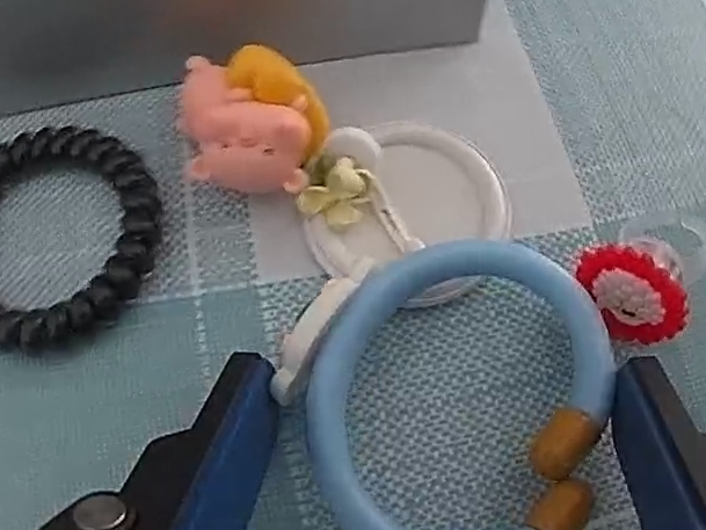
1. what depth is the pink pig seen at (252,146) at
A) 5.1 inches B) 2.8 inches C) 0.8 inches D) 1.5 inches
A
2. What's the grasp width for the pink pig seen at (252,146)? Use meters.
0.021 meters
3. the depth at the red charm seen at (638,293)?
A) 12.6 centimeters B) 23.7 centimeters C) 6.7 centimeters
A
